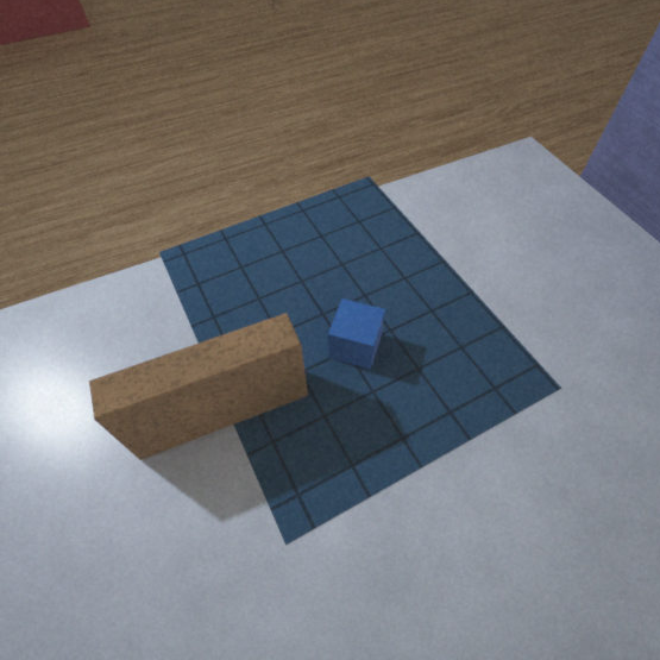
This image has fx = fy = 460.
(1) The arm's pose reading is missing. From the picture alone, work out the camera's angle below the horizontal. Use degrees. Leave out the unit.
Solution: 56
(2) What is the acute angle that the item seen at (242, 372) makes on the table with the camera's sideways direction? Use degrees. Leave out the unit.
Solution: 23
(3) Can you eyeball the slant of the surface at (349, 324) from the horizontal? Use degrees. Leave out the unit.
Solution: 0
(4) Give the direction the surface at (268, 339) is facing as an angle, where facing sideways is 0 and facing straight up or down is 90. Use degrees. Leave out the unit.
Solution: 90
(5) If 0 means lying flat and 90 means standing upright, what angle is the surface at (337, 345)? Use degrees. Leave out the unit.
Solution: 90
